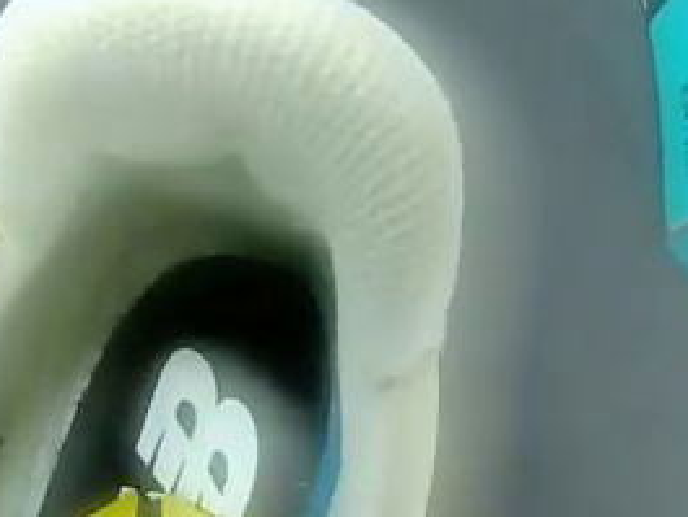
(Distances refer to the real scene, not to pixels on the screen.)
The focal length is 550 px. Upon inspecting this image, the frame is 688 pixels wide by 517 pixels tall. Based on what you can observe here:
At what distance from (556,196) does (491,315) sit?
5.4 centimetres

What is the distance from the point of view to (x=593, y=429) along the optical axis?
0.17 m

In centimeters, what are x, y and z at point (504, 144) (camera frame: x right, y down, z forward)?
(5.9, -3.9, 18.6)

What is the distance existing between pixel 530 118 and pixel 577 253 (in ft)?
0.17

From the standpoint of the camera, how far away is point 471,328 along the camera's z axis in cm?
16.4

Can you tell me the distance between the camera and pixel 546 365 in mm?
169

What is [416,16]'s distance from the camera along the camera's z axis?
192 mm

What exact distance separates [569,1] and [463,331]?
17.1 cm

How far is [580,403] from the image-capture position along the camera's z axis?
0.555 feet

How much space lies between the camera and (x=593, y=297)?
0.593 feet

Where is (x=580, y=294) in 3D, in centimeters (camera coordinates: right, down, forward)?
(8.4, 1.1, 17.9)

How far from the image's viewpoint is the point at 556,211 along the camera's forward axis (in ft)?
0.61

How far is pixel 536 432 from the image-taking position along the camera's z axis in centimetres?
16.2

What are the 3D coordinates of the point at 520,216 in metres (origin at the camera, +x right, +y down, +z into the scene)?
(0.061, -0.014, 0.179)

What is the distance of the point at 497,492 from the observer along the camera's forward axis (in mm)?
154
